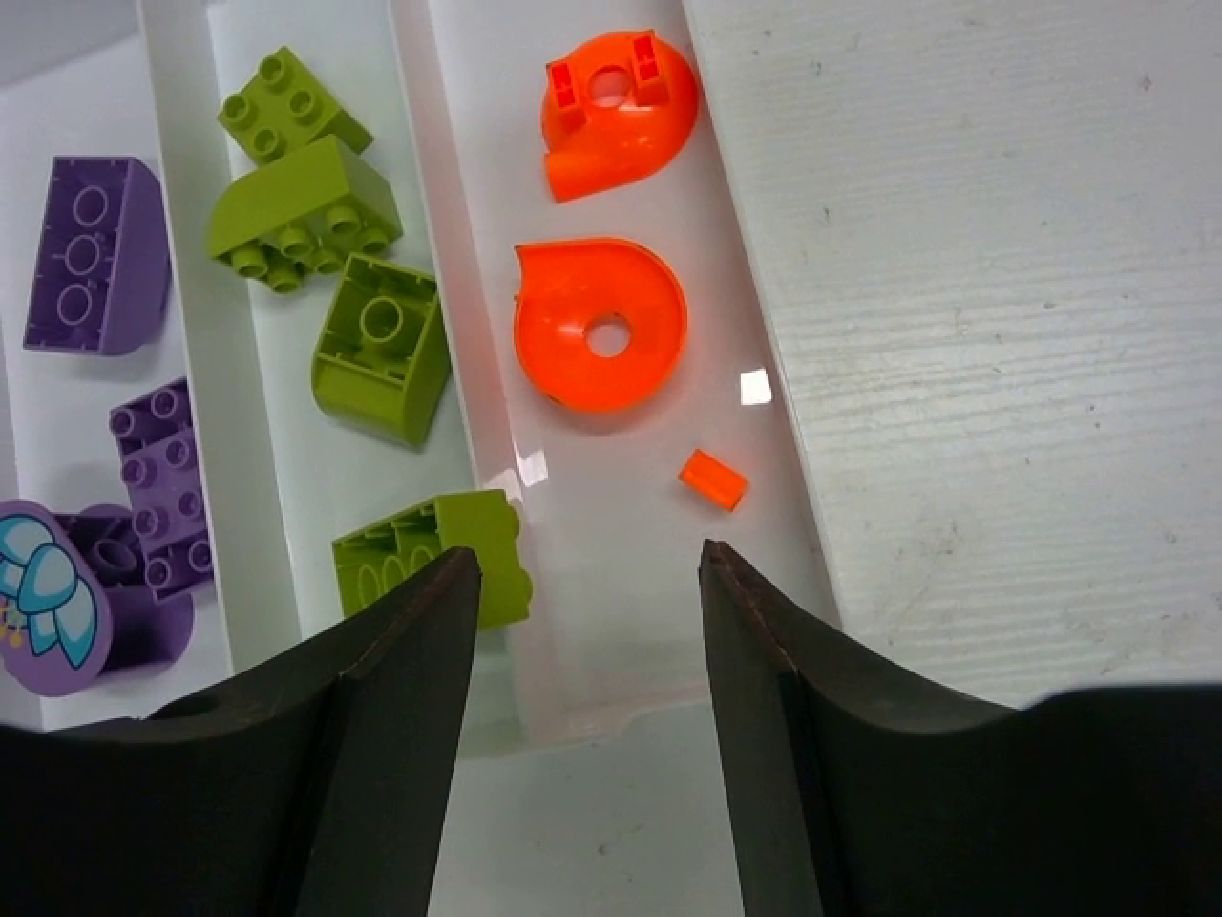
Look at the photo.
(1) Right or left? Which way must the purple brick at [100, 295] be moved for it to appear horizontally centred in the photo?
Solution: right
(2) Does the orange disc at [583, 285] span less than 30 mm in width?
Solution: no
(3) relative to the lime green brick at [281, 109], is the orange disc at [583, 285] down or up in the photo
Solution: down
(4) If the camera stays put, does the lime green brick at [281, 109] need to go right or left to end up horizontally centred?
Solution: right
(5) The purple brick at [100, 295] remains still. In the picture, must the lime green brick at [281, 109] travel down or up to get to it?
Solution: down
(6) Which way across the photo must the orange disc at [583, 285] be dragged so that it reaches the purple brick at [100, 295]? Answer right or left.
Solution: left
